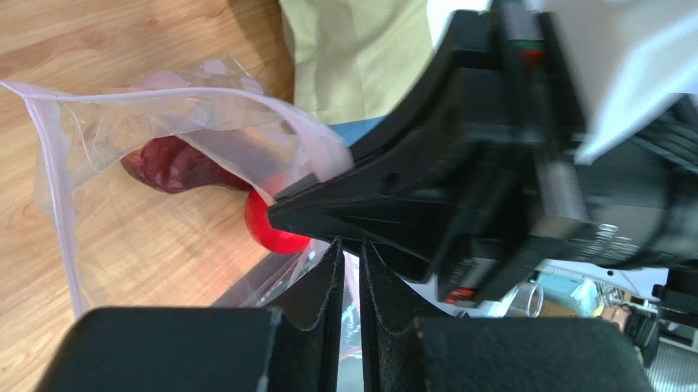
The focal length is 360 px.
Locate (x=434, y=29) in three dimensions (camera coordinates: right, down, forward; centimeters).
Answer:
(8.0, -16.8, 34.8)

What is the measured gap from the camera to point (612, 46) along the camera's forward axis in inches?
3.02

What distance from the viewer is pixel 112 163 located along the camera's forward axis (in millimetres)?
298

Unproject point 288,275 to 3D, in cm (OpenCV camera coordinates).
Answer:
(-8.3, 9.7, 44.9)

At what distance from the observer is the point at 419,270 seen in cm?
15.8

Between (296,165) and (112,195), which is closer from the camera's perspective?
(296,165)

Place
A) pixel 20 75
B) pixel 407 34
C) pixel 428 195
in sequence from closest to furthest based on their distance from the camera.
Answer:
pixel 428 195 < pixel 20 75 < pixel 407 34

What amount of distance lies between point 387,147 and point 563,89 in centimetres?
5.9

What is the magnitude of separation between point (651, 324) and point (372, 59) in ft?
14.171

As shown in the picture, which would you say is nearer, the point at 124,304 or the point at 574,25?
the point at 574,25

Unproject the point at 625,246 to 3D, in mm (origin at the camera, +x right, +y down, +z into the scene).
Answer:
(86, 15, 110)

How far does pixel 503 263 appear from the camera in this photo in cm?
11.4

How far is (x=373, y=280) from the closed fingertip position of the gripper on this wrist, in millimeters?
53

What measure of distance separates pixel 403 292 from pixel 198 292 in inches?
13.50

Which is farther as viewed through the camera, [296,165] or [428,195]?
[296,165]

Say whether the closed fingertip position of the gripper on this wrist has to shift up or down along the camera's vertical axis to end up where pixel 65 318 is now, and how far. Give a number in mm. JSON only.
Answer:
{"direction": "down", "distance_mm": 82}

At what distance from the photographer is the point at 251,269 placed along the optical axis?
1.351 ft

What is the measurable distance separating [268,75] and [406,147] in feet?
1.075

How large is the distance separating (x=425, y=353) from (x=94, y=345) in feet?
0.098

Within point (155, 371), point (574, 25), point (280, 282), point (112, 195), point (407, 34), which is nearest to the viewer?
point (155, 371)

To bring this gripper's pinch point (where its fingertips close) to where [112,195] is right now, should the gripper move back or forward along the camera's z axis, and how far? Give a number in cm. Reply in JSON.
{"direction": "forward", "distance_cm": 15.8}

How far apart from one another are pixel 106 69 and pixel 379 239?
0.291 metres

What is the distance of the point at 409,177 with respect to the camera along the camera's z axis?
109 mm

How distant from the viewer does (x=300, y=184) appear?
0.523ft

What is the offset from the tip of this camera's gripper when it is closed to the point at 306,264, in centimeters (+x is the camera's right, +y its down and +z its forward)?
(-6.1, 6.7, 31.5)

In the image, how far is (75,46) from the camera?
0.278 metres

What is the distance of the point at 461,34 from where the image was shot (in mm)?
98
